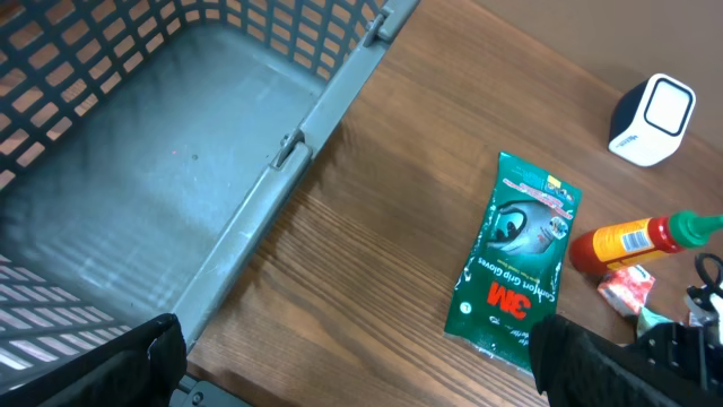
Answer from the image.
Input: How should I move, left or right, to get my gripper in line with the green pouch?
Options: left | right
Output: right
Input: Forward distance along the tool axis, fingertips to the green pouch?
Options: 215.1 cm | 112.7 cm | 30.9 cm | 59.1 cm
Output: 30.9 cm
